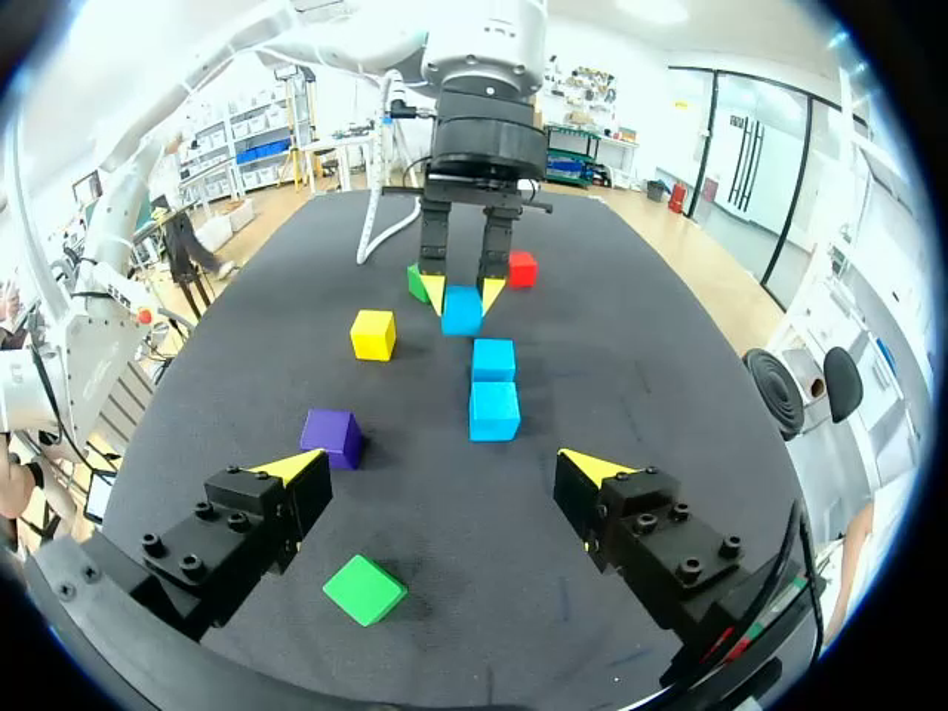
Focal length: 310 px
* **closest to lens, the red cube located at x=522, y=262 or the green cube located at x=366, y=593:** green cube
* **the purple cube located at x=331, y=430/the blue cube located at x=462, y=314 farther from lens:** blue cube
* **breadth of the light-blue cube located at x=495, y=408 (cm):** 3.1
